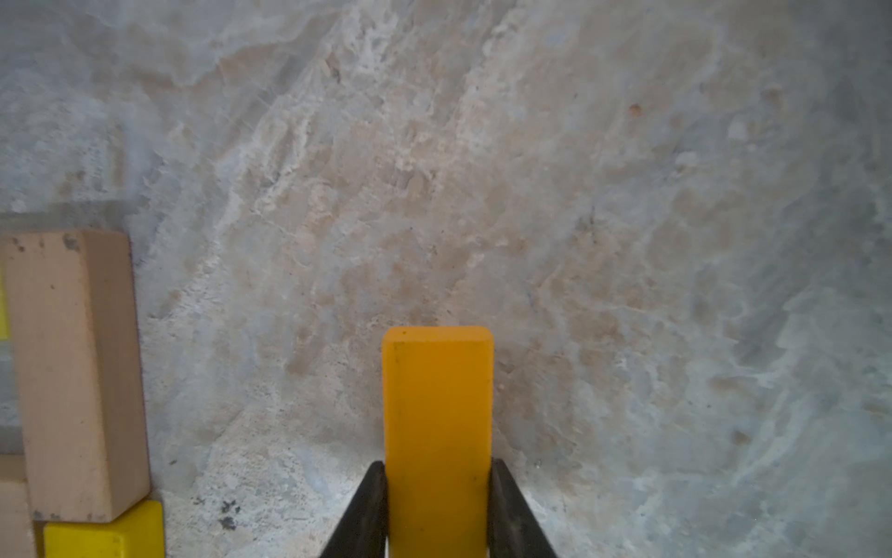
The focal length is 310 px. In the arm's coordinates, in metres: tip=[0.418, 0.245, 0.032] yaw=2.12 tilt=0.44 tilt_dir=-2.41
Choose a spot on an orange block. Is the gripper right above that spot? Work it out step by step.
Orange block: at (437, 395)
Where the gripper would land: (434, 474)
Offset right in the image ≈ 0.001 m
Offset up in the image ≈ 0.026 m
Image right, in the arm's axes = (cos(yaw), sin(yaw)) = (cos(2.12), sin(2.12)) = (-0.522, 0.853)
Image up, in the arm's axes = (-sin(yaw), cos(yaw)) = (-0.853, -0.522)
Move = offset right × image right + offset up × image up = 0.001 × (-0.522, 0.853) + 0.026 × (-0.853, -0.522) = (-0.023, -0.013) m
Target = tip + move = (0.418, 0.245) + (-0.023, -0.013) = (0.395, 0.232) m
Length of the move = √((-0.023)² + (-0.013)²) = 0.026 m
Lined up (within 0.02 m)? 0.026 ≥ 0.02, so no
